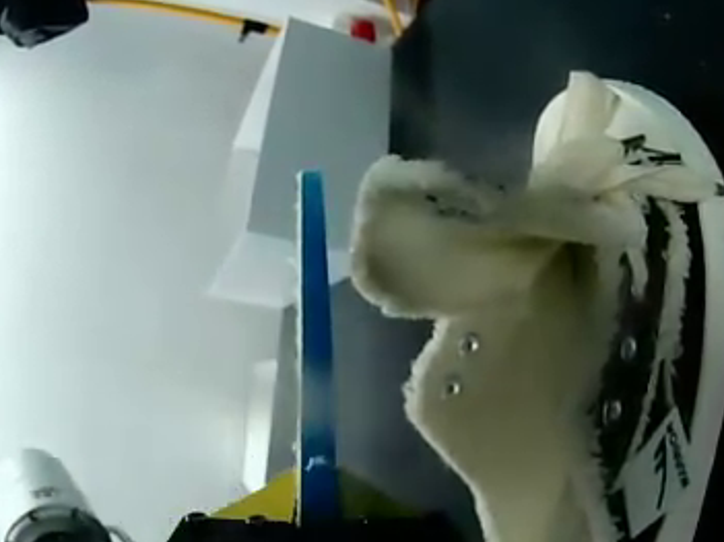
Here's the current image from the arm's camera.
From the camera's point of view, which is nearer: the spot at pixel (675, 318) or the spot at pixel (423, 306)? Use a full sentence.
Depth-wise, of the spot at pixel (675, 318) and the spot at pixel (423, 306), the nearer is the spot at pixel (675, 318).

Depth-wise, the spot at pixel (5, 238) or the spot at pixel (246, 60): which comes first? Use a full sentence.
In this photo, of the spot at pixel (5, 238) and the spot at pixel (246, 60), the one closer to the camera is the spot at pixel (5, 238).

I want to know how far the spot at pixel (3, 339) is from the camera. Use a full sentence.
Measured from the camera, the spot at pixel (3, 339) is 118.0 centimeters away.

